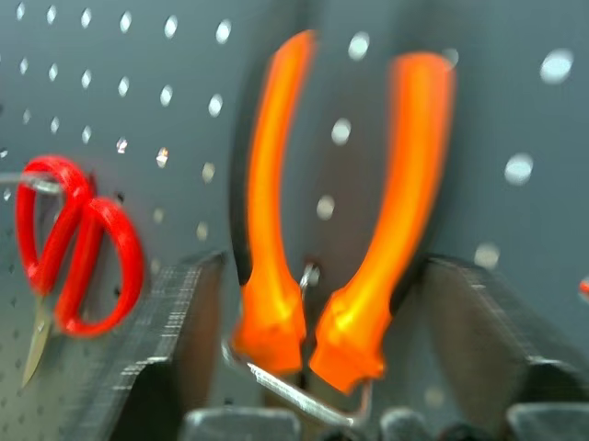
Camera-to-pliers @ (374, 278) range? In centimetres, please. A rough figure will do. Return JSON.
Answer: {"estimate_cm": 9}
Camera-to-surface at (70, 344) range? In centimetres, please. A rough figure will do. Return JSON.
Answer: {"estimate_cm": 21}
Camera-to-surface at (521, 245) range? In centimetres, please. A rough figure will do. Return JSON.
Answer: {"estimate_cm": 10}
Camera-to-surface at (118, 288) range? In centimetres, please. A rough figure will do. Return JSON.
Answer: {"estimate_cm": 18}
